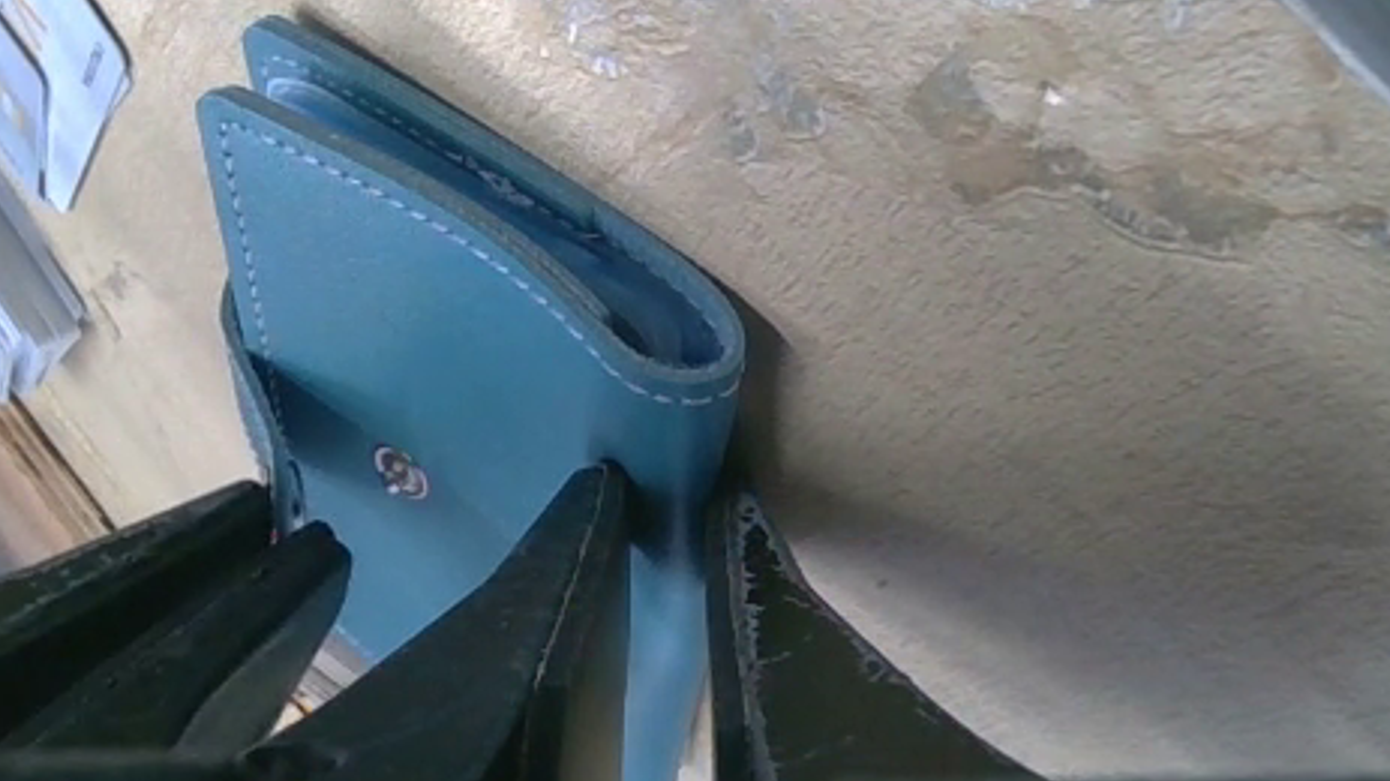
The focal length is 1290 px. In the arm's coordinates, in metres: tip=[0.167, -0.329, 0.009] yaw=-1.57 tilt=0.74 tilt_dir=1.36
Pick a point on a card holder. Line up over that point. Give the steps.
Card holder: pixel (478, 340)
Spot straight below the gripper: (702, 470)
Offset right in the image ≈ -0.022 m
Offset up in the image ≈ 0.016 m
Image right, in the arm's axes = (cos(yaw), sin(yaw)) = (cos(-1.57), sin(-1.57)) = (0.001, -1.000)
Image up, in the arm's axes = (-sin(yaw), cos(yaw)) = (1.000, 0.001)
Move = offset right * image right + offset up * image up = -0.022 * (0.001, -1.000) + 0.016 * (1.000, 0.001) = (0.016, 0.022) m
Goal = tip + move = (0.167, -0.329) + (0.016, 0.022) = (0.183, -0.307) m
Distance to move = sqrt(0.016^2 + 0.022^2) = 0.027 m
Lined up to begin with (within 0.02 m)? 0.027 >= 0.02, so no
